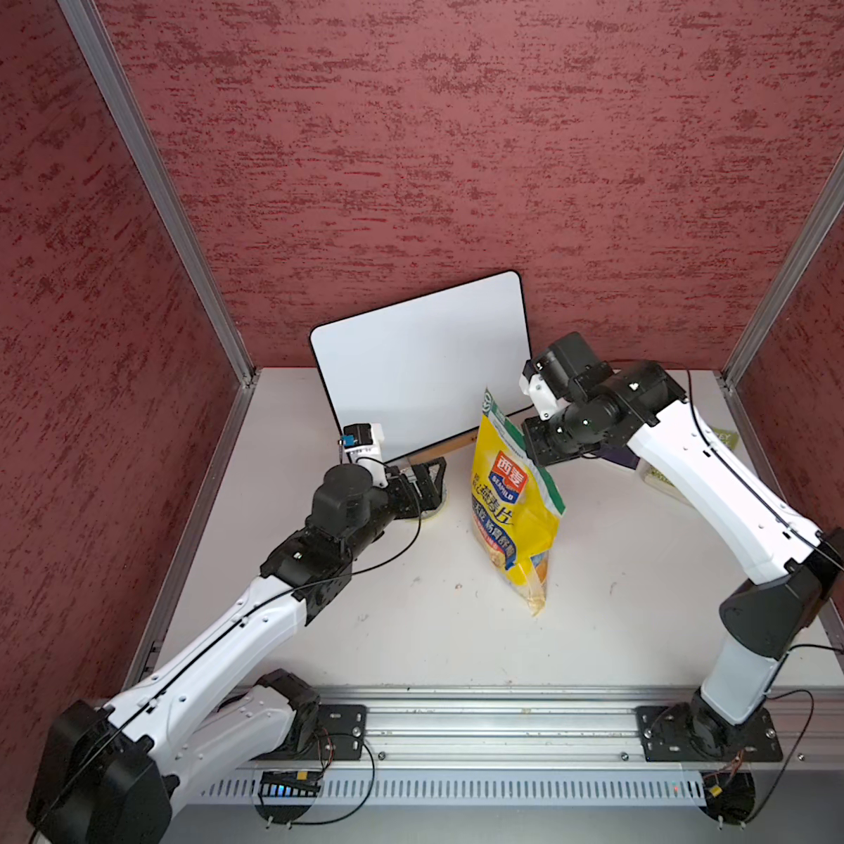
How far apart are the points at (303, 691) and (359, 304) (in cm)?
75.2
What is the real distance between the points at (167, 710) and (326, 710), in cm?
39.4
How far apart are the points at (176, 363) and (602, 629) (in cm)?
92.6
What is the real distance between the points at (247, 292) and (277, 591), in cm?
77.4
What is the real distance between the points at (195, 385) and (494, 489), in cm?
66.4
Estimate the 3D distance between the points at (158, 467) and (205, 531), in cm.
14.6
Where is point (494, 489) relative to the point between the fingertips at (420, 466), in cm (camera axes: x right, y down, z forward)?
11.8, 4.5, 6.2
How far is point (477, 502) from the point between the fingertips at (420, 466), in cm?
14.9
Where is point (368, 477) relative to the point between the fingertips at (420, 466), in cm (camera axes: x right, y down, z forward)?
-4.4, -0.5, -18.4
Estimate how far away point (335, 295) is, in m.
1.11
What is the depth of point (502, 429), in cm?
82.6
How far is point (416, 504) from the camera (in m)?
0.69
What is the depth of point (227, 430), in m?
1.18
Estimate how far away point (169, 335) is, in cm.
96.2
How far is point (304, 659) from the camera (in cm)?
81.3
